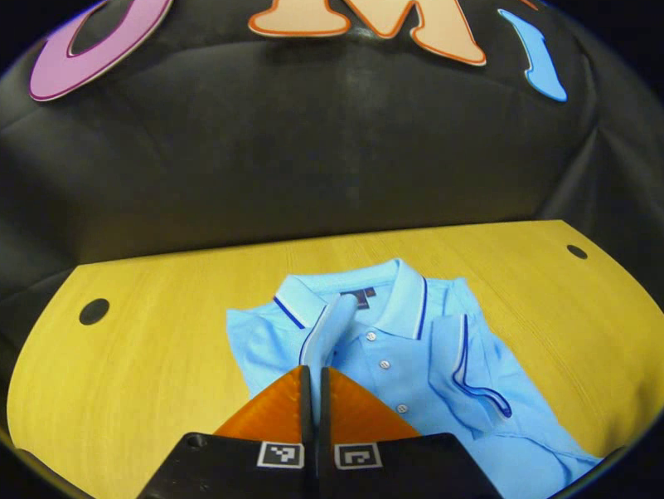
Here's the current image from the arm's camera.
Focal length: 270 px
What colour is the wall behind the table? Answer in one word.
Black
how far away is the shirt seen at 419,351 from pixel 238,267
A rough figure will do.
~25 centimeters
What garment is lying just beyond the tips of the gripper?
A polo shirt
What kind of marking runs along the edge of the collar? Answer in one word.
Stripe
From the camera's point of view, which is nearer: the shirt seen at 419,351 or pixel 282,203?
The shirt seen at 419,351
